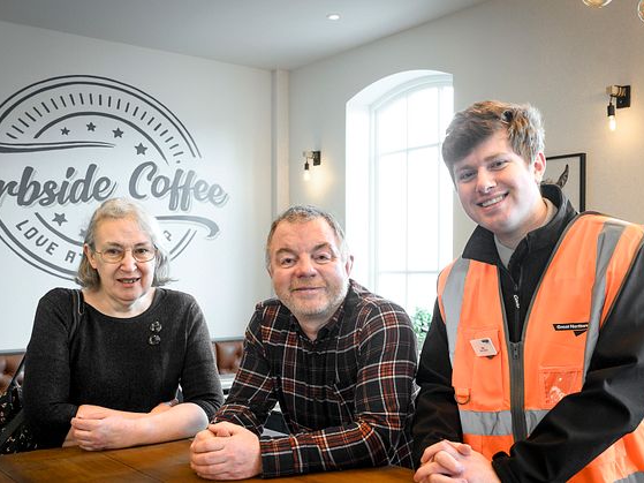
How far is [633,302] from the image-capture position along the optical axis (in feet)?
5.17

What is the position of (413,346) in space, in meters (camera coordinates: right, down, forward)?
(0.23, 0.27, 1.98)

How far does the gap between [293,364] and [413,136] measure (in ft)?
17.1

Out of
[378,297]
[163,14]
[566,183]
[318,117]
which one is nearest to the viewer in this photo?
[378,297]

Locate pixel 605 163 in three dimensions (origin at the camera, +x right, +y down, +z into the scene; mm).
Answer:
(1829, -506, 5005)

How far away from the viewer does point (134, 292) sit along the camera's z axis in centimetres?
234

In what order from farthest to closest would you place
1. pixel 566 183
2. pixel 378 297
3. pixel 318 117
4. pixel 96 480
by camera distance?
pixel 318 117, pixel 566 183, pixel 378 297, pixel 96 480

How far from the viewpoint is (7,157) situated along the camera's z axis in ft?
21.2

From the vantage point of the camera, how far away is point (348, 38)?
688 centimetres

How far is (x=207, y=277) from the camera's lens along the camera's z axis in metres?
7.55

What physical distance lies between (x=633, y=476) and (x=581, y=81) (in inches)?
158

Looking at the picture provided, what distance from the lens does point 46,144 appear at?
6.67 meters

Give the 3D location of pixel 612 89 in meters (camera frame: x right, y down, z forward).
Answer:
(1.81, -0.95, 4.84)

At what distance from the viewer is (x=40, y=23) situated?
21.3ft

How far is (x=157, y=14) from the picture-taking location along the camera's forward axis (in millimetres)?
6244

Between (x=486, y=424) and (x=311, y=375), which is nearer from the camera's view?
(x=486, y=424)

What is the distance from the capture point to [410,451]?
2.03 meters

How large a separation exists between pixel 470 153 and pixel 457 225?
439 centimetres

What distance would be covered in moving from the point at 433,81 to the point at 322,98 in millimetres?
1263

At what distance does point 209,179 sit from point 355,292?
565 centimetres

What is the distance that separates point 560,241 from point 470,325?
0.92 ft

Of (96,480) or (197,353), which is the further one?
(197,353)

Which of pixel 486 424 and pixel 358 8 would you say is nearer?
pixel 486 424
